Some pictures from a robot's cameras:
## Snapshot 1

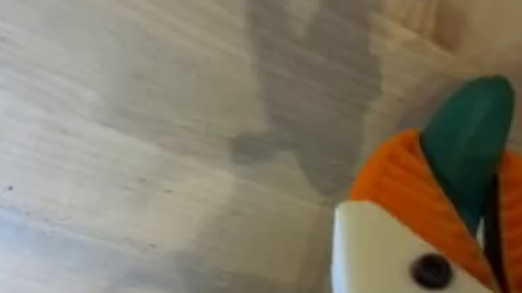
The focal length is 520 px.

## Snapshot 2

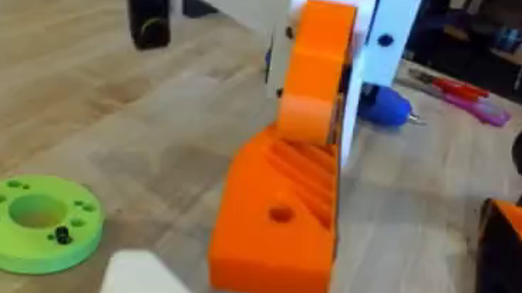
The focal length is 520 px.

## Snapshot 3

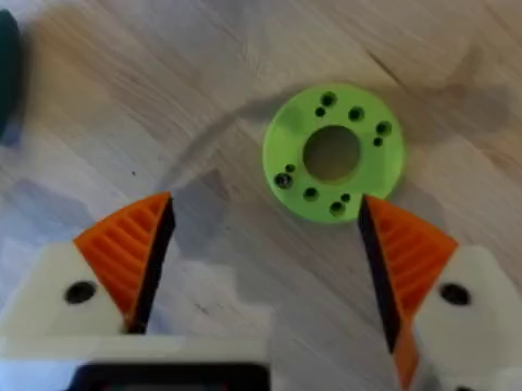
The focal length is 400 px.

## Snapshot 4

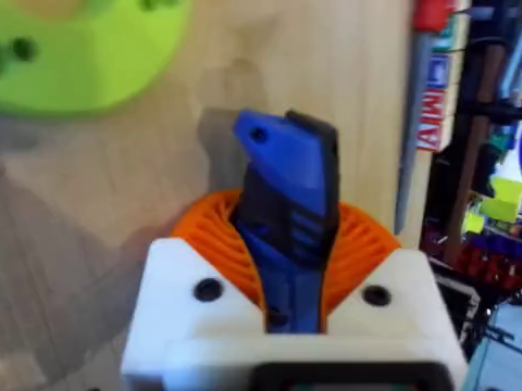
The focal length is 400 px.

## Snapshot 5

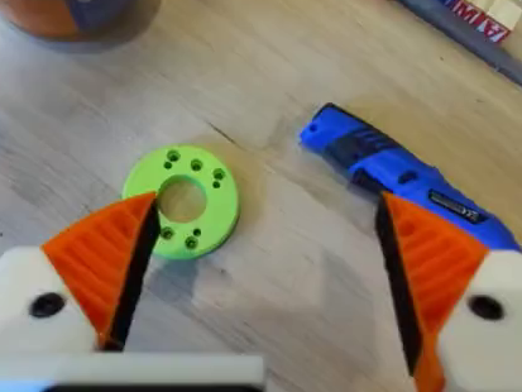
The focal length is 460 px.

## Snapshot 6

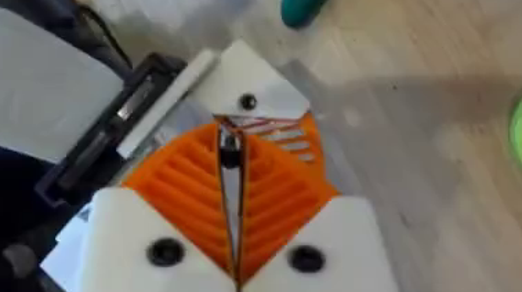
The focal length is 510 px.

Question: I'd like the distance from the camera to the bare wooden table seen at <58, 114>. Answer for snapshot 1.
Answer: Approximately 22.5 cm.

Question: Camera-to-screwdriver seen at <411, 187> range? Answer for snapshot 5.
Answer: Approximately 34.8 cm.

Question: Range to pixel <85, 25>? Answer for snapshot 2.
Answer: Approximately 69.4 cm.

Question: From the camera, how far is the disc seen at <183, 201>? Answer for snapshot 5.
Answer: Approximately 36.6 cm.

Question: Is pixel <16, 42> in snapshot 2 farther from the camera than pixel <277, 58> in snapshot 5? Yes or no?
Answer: Yes.

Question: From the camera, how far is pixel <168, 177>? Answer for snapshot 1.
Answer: Approximately 23.7 cm.

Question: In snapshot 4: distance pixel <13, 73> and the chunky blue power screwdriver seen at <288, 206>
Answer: Approximately 10.5 cm.

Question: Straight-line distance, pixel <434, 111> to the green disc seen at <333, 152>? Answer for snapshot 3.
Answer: Approximately 7.0 cm.

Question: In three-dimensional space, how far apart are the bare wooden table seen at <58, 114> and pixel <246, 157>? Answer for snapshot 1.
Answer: Approximately 7.9 cm.

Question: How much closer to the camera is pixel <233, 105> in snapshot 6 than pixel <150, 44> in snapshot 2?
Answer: 11.4 cm.

